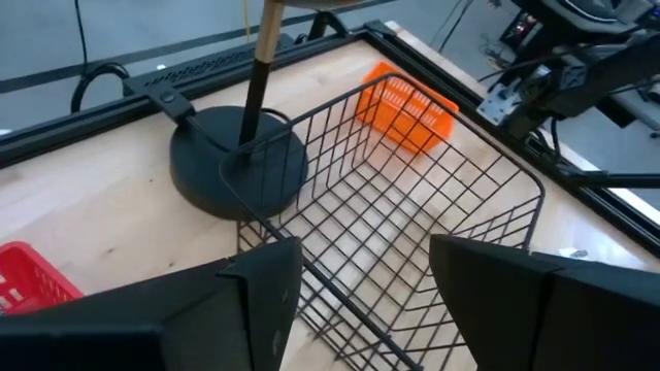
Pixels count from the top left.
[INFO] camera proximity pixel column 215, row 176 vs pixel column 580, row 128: pixel column 215, row 176
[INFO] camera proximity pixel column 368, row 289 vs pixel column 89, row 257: pixel column 89, row 257
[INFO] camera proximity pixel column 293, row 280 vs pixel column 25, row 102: pixel column 293, row 280
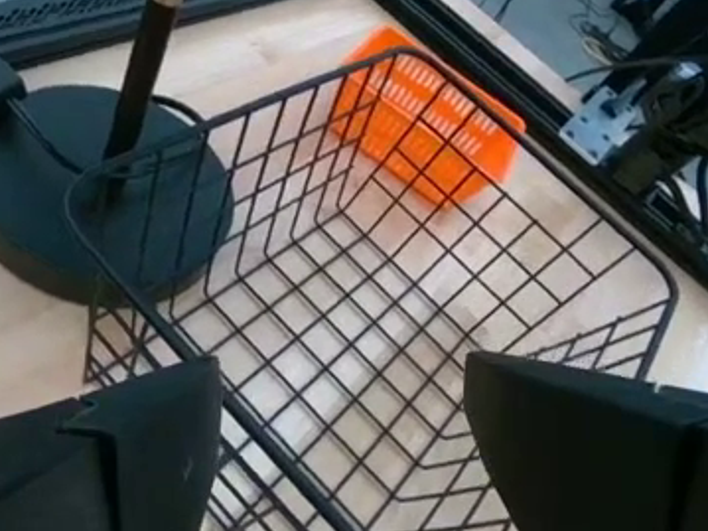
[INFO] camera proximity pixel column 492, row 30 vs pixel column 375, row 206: pixel column 375, row 206
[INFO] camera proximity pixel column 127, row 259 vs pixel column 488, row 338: pixel column 127, row 259
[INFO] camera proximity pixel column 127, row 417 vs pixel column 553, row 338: pixel column 127, row 417
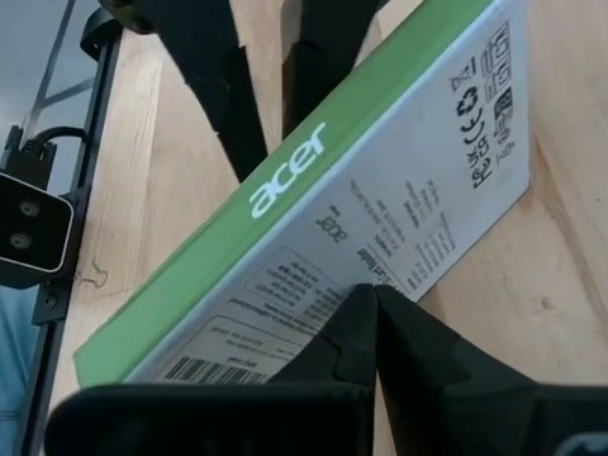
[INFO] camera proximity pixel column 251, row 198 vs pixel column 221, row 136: pixel column 251, row 198
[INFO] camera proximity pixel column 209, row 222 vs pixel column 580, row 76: pixel column 209, row 222
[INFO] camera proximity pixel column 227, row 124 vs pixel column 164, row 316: pixel column 164, row 316
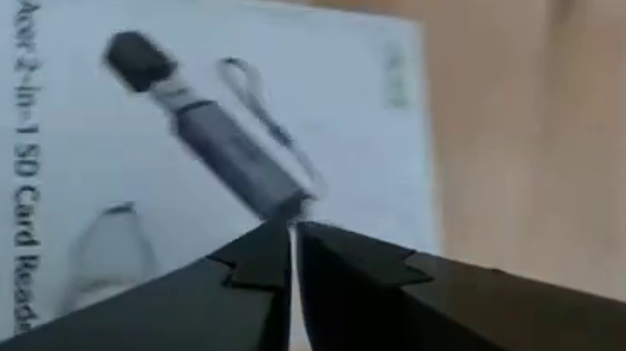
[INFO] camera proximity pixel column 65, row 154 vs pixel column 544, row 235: pixel column 65, row 154
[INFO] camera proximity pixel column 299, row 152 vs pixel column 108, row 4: pixel column 108, row 4
